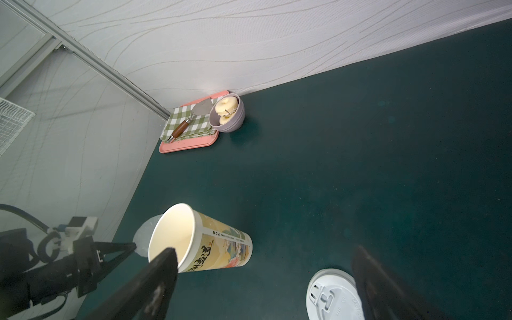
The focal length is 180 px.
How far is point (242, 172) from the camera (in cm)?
48.0
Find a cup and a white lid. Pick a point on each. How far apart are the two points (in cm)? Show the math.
Cup: pixel (208, 244), depth ~ 25.6 cm
White lid: pixel (333, 301), depth ~ 26.5 cm
Difference in the image plane ~ 19.9 cm
Depth difference = 26.5 - 25.6 = 0.9 cm
Straight-line distance = sqrt(difference in the image plane**2 + depth difference**2) = sqrt(19.9**2 + 0.9**2) = 19.9 cm
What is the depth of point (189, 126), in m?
0.688
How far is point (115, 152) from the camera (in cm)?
68.0
